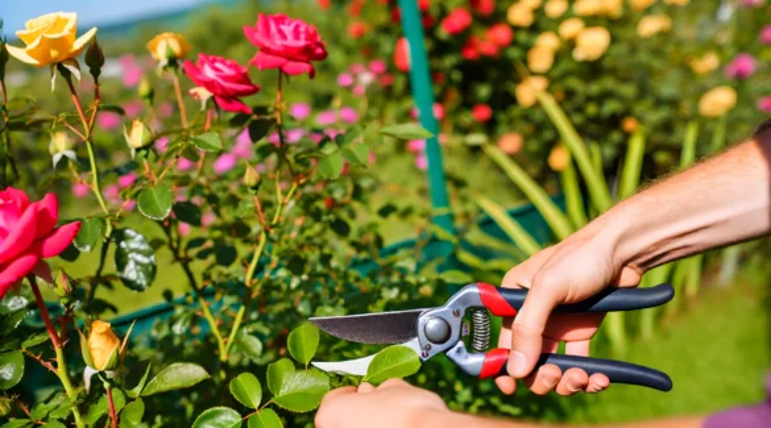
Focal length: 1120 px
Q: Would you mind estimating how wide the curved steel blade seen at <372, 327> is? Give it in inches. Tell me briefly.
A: The true width of the curved steel blade seen at <372, 327> is 0.7 in.
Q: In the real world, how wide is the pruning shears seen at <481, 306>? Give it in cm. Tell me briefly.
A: To grasp the pruning shears seen at <481, 306>, the gripper must open about 5.5 cm.
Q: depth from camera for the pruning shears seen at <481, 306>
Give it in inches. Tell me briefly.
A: The camera is separated from the pruning shears seen at <481, 306> by 26.9 in.
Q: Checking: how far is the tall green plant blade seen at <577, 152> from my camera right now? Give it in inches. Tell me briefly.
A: The camera is separated from the tall green plant blade seen at <577, 152> by 53.8 in.
